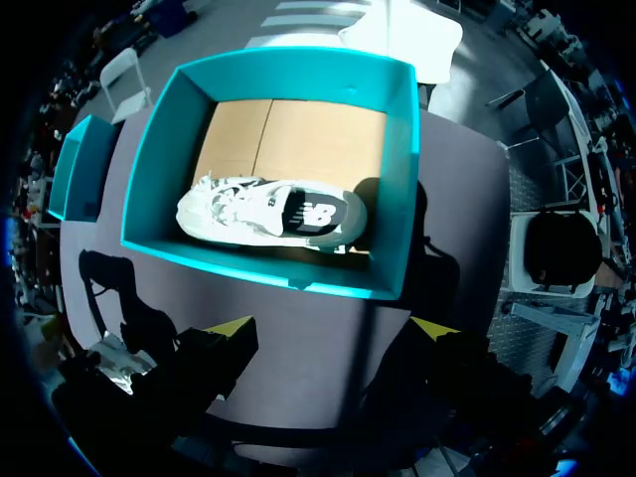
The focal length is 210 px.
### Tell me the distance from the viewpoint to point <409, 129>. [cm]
From the viewpoint of this photo, point <409, 129> is 19.6 centimetres away.

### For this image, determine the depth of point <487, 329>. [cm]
Point <487, 329> has a depth from the camera of 34.7 centimetres.

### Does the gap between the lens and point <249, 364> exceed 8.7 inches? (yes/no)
yes

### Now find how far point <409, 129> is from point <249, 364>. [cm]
A string stretched from point <249, 364> to point <409, 129> would measure 44.9 centimetres.

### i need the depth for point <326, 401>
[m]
In camera coordinates, point <326, 401> has a depth of 0.338 metres.

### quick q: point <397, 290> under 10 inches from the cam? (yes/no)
yes

